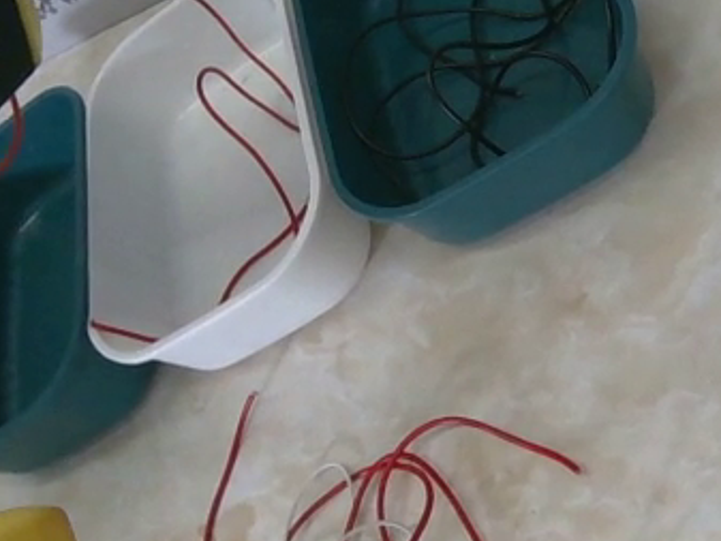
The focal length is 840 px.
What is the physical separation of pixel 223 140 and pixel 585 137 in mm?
295

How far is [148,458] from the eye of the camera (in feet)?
1.69

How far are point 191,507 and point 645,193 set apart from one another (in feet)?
0.97

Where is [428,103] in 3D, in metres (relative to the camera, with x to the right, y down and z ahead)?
(0.039, -0.095, 0.475)

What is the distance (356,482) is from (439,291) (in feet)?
0.34

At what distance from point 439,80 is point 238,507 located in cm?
25.8

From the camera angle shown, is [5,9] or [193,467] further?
[193,467]

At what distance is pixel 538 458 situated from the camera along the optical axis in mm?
368

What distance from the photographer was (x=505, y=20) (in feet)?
1.53

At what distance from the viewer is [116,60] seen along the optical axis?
0.58 meters

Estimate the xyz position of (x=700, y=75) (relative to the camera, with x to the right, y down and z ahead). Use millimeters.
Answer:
(164, -94, 385)

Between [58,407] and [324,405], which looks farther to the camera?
[58,407]

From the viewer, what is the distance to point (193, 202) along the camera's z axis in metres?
0.57

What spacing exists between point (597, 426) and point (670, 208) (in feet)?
0.34

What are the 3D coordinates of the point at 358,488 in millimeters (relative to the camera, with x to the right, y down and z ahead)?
(0, 106, 419)

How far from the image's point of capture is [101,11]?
721 mm

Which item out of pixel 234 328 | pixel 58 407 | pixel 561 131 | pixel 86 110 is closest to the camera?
pixel 561 131

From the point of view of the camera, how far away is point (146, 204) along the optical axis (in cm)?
56.8

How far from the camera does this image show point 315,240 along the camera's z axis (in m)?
0.42

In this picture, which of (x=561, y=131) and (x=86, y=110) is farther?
(x=86, y=110)

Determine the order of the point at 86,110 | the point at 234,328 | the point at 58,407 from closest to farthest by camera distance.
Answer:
1. the point at 234,328
2. the point at 58,407
3. the point at 86,110

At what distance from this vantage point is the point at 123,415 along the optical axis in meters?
0.53

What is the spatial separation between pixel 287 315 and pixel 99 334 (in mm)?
105
